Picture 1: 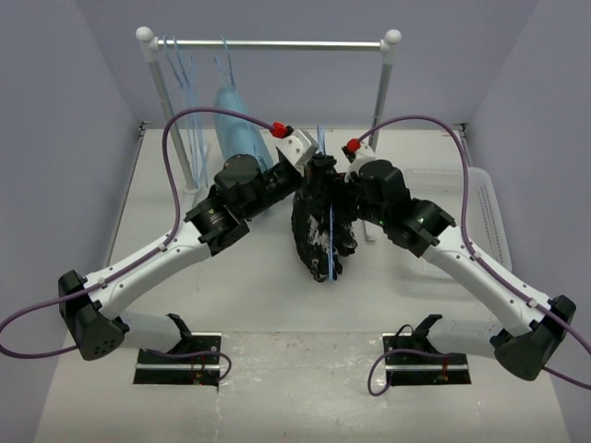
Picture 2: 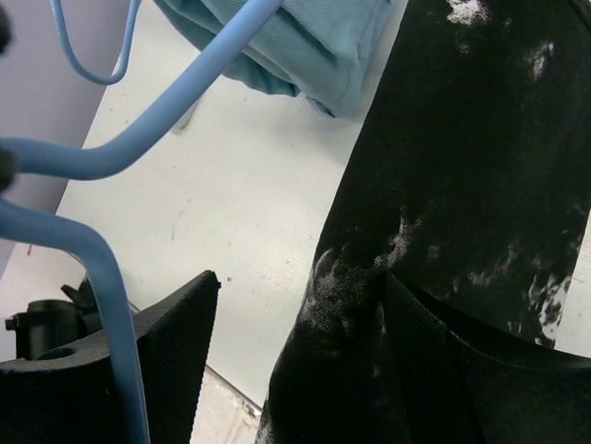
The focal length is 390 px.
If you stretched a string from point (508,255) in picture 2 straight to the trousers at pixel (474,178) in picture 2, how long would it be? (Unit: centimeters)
5

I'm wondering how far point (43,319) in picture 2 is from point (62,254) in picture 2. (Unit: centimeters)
22

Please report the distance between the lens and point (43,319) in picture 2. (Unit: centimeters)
44

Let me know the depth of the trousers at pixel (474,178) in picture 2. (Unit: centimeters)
16

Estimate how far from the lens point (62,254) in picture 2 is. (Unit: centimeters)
63

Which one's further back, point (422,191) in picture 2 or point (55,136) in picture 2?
point (55,136) in picture 2

